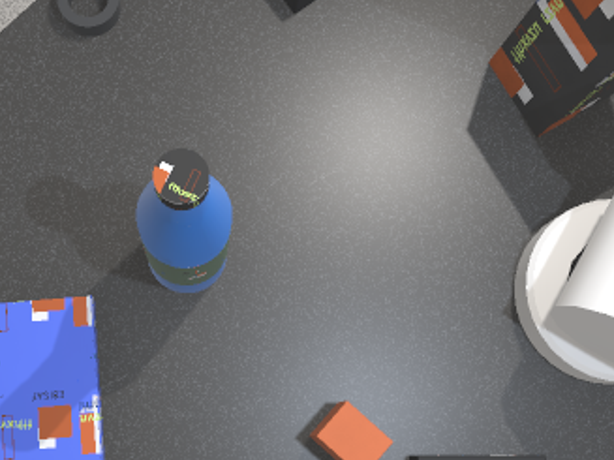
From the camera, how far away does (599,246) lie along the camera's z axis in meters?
0.65

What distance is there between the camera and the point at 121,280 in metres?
0.72

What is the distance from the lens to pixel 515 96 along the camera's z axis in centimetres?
77.9

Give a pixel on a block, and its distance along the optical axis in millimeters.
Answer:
(352, 438), 672 millimeters

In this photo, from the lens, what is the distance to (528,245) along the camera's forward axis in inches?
29.74

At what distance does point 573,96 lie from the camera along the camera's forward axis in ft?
2.30

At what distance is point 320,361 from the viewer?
2.389 ft
